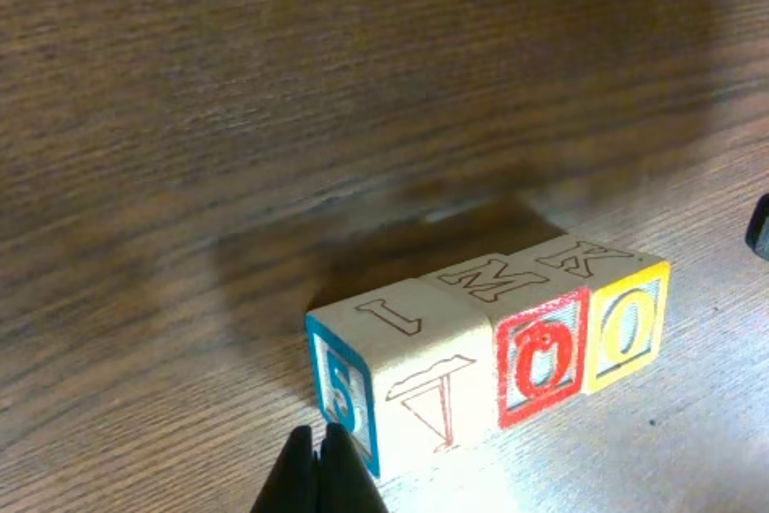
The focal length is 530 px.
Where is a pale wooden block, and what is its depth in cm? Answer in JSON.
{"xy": [399, 340], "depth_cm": 10.5}
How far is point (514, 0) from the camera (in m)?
0.13
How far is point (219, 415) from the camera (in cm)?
12.3
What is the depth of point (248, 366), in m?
0.12
